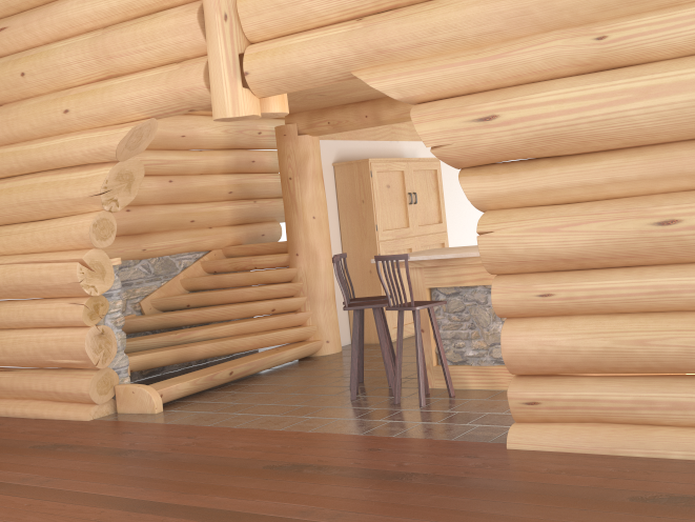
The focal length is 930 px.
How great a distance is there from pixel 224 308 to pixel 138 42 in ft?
12.9

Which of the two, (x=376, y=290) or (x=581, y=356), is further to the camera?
(x=376, y=290)

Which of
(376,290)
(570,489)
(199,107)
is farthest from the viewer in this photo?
(376,290)

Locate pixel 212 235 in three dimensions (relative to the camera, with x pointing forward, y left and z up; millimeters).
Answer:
(12208, 1738, 339)

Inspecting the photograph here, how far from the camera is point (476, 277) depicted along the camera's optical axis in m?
8.42

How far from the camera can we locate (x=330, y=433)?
24.5 ft

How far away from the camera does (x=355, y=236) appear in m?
12.3

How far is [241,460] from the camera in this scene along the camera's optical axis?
6.94m

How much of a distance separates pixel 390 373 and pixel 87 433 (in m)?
2.76

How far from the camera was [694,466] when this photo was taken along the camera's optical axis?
552 centimetres

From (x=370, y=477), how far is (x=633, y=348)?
1.87m

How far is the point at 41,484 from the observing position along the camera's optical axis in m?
6.92

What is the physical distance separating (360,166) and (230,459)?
586 cm

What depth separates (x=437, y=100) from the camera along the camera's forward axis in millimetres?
6776

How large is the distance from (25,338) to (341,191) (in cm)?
446

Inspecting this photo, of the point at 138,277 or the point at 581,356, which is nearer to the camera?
the point at 581,356

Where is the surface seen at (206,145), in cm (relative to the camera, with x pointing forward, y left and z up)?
(1221, 183, 150)

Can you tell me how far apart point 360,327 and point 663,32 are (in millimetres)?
4310

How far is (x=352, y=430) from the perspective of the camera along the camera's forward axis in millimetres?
7463

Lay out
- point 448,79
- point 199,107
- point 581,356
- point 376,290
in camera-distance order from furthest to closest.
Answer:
point 376,290, point 199,107, point 448,79, point 581,356

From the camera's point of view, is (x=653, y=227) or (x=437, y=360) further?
(x=437, y=360)

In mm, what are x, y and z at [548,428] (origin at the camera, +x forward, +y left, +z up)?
(6292, -1355, -1130)

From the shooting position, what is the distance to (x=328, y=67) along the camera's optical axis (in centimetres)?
715
